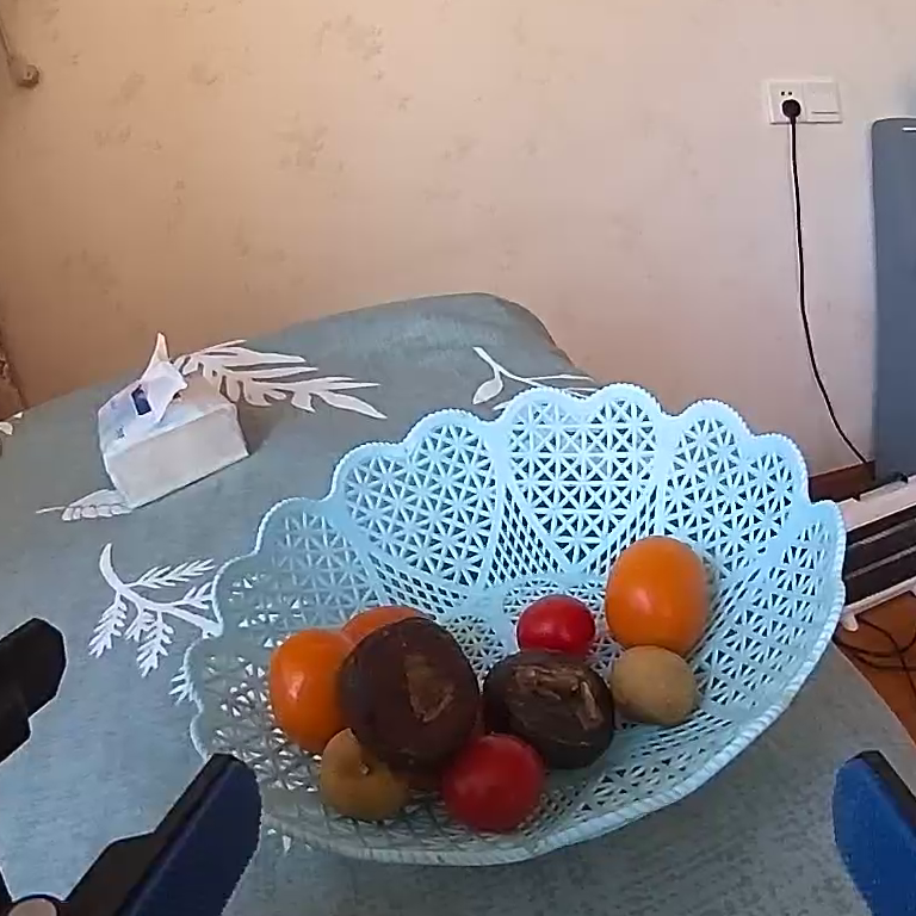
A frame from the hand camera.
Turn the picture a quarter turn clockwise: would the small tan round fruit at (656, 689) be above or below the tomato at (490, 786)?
below
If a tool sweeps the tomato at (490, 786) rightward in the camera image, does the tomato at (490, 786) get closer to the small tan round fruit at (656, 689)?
yes
